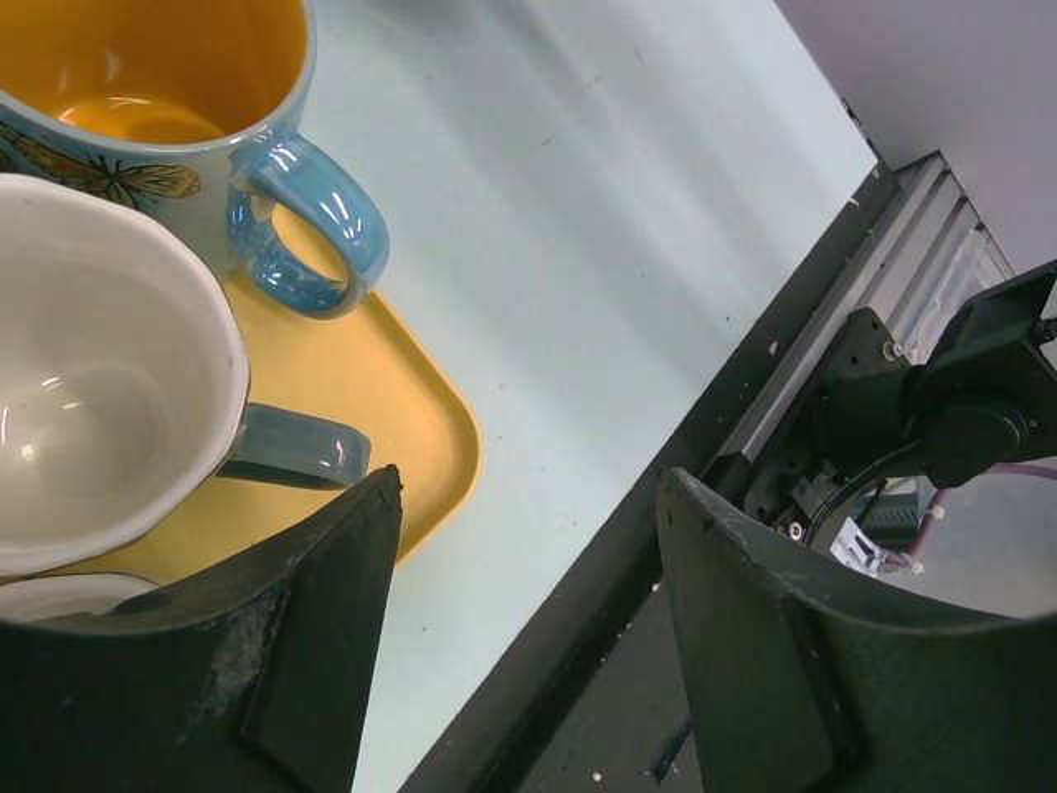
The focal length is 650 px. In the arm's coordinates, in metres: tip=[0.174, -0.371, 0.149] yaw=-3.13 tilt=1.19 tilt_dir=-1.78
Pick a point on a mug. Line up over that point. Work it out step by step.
Mug: pixel (159, 108)
Spot straight below the gripper: (369, 517)
Error right in the picture ≈ -0.095 m
Error up in the picture ≈ 0.149 m
Picture right, in the arm's axes = (cos(yaw), sin(yaw)) = (cos(-3.13), sin(-3.13)) = (-1.000, -0.012)
Picture up, in the arm's axes = (-sin(yaw), cos(yaw)) = (0.012, -1.000)
Move = error right × picture right + error up × picture up = -0.095 × (-1.000, -0.012) + 0.149 × (0.012, -1.000) = (0.097, -0.148) m
Target = tip + move = (0.174, -0.371) + (0.097, -0.148) = (0.271, -0.519) m
Length of the move = √(0.097² + (-0.148)²) = 0.177 m
Lined up before moving (within 0.02 m)? 0.177 ≥ 0.02, so no
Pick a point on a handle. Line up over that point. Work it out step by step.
Handle: pixel (281, 446)
Spot straight below the gripper: (369, 517)
Error right in the picture ≈ -0.050 m
Error up in the picture ≈ 0.009 m
Picture right, in the arm's axes = (cos(yaw), sin(yaw)) = (cos(-3.13), sin(-3.13)) = (-1.000, -0.012)
Picture up, in the arm's axes = (-sin(yaw), cos(yaw)) = (0.012, -1.000)
Move = error right × picture right + error up × picture up = -0.050 × (-1.000, -0.012) + 0.009 × (0.012, -1.000) = (0.050, -0.008) m
Target = tip + move = (0.174, -0.371) + (0.050, -0.008) = (0.224, -0.379) m
Length of the move = √(0.050² + (-0.008)²) = 0.051 m
Lined up before moving (within 0.02 m)? 0.051 ≥ 0.02, so no
